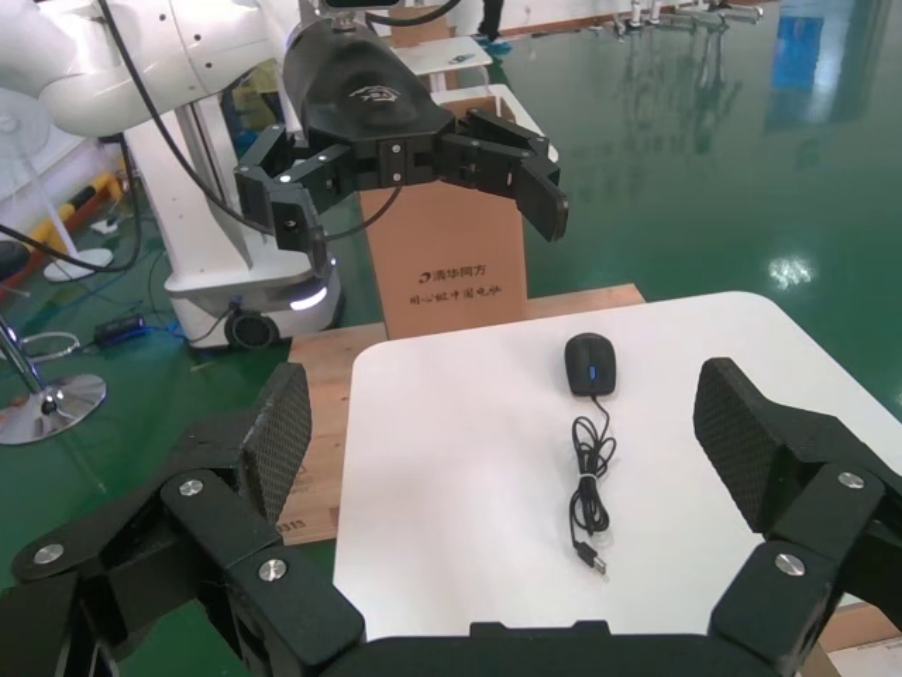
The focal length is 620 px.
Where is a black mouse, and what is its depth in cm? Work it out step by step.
Position in the image: (587, 349)
Opposite edges: (565, 364), (615, 364)
Size in the image = 615 - 565 = 50 px
Actual size ~ 5.8 cm
Depth = focal length * actual size / size in the image = 620 * 5.8 / 50 = 71.9 cm
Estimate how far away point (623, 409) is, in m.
0.692
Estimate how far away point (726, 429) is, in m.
0.131
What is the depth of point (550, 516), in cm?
56.8
